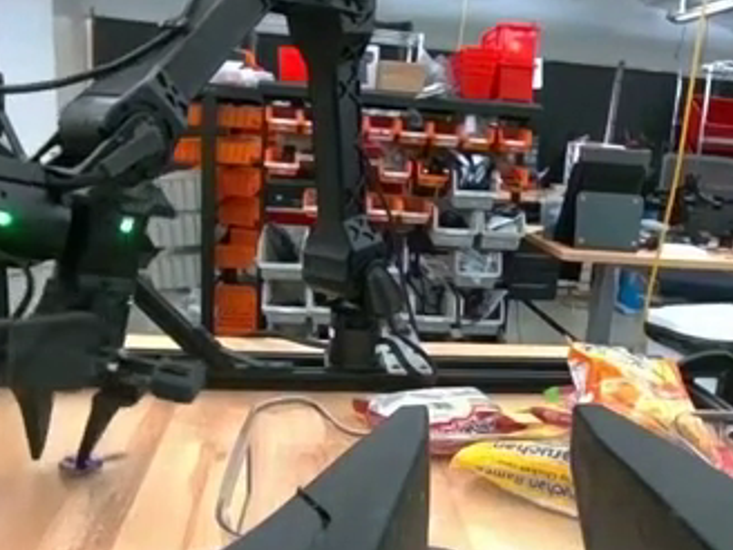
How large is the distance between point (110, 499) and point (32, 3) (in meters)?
4.853

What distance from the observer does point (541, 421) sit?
605mm

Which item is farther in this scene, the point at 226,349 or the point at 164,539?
the point at 226,349

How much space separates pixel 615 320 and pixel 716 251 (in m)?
0.432

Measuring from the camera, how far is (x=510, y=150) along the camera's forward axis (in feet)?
7.343

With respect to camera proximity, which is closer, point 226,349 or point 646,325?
point 226,349

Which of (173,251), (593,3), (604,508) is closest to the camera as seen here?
(604,508)

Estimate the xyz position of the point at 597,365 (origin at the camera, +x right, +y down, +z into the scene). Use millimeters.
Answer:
(180, 71, 548)

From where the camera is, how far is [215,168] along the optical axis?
253.2cm

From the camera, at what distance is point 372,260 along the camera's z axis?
73.5 centimetres

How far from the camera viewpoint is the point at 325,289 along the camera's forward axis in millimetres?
738

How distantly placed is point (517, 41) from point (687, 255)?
87.4 cm

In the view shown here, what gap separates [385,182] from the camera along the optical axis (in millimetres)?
2264

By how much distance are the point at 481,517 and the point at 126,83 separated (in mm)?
398

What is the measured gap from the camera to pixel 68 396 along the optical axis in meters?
0.691

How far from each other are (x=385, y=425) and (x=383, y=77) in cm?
223.5

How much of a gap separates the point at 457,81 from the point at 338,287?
165.7 cm

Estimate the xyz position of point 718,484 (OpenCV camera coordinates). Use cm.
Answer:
(3.7, 2.2, 7.3)

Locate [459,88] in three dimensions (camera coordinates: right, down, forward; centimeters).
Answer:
(29.0, -57.3, 223.5)

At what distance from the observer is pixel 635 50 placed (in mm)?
4914

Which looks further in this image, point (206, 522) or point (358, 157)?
point (358, 157)

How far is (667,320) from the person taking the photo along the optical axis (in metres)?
2.169

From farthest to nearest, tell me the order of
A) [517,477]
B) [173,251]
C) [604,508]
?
[173,251]
[517,477]
[604,508]
